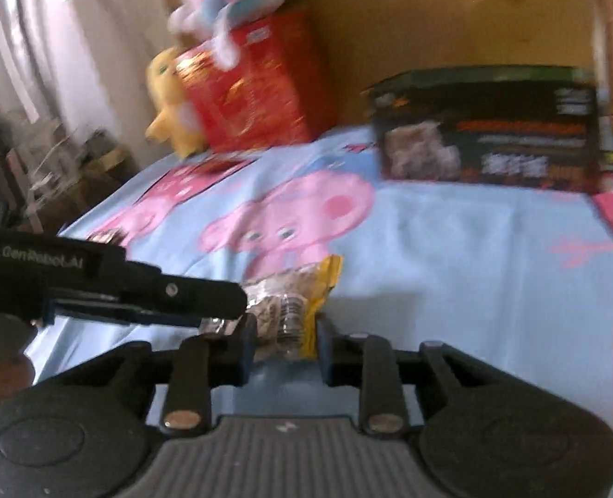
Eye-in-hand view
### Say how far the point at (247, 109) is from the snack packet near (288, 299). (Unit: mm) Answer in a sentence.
The snack packet near (288, 299) lies at a distance from the point at (247, 109) of about 423 mm.

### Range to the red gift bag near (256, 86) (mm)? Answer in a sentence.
The estimated depth of the red gift bag near (256, 86) from the camera is 457 mm.

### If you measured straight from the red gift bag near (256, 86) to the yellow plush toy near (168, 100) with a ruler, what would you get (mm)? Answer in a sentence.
Taking depth into account, the red gift bag near (256, 86) and the yellow plush toy near (168, 100) are 206 mm apart.

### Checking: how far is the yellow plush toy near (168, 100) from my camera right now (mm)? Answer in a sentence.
The camera depth at the yellow plush toy near (168, 100) is 552 mm.

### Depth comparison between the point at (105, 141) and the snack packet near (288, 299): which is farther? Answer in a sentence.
When the point at (105, 141) and the snack packet near (288, 299) are compared by camera distance, the farther is the point at (105, 141).

